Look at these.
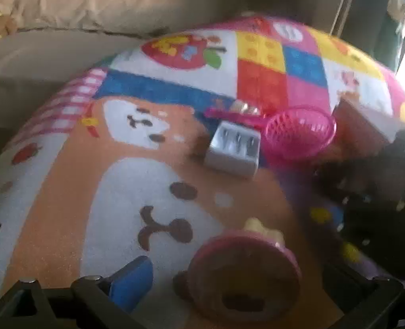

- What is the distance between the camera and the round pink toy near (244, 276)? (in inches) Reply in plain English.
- About 4.7 inches.
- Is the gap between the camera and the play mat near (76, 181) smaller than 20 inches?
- Yes.
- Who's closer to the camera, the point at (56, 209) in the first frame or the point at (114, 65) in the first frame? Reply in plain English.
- That's the point at (56, 209) in the first frame.
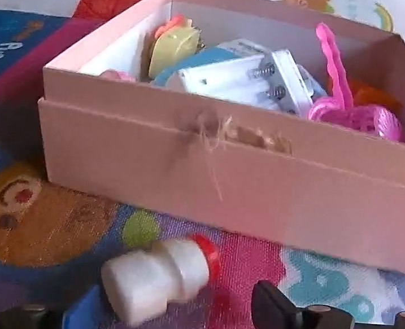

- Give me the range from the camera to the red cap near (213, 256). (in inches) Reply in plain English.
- 6.2 inches or so.
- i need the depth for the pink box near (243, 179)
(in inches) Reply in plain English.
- The depth is 7.1 inches.
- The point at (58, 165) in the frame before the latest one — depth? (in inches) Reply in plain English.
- It's about 8.2 inches away.
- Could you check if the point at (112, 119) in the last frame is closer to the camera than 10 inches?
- Yes.
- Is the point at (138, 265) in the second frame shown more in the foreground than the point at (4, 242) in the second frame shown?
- Yes.
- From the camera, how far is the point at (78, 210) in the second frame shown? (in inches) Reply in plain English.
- Roughly 7.9 inches.
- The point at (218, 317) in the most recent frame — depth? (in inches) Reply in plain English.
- It's 6.4 inches away.
